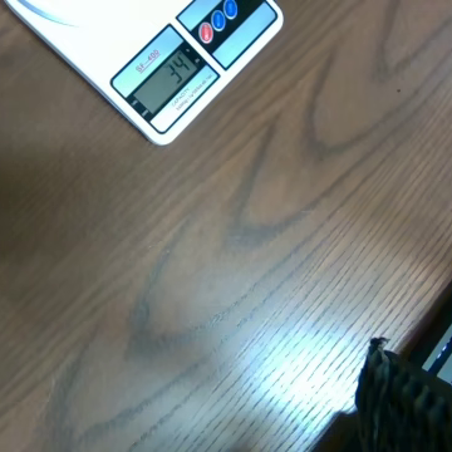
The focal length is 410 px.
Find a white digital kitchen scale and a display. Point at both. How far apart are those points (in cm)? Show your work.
White digital kitchen scale: at (160, 50), depth ≈ 30.6 cm
Display: at (176, 70), depth ≈ 30.8 cm
Gap in the image plane ≈ 1.9 cm
Depth gap = 30.8 − 30.6 = 0.2 cm
Distance = √(gap in the image plane² + depth gap²) = √(1.9² + 0.2²) = 1.9 cm
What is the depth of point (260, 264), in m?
0.318
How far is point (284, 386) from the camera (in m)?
0.309
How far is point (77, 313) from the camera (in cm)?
29.6
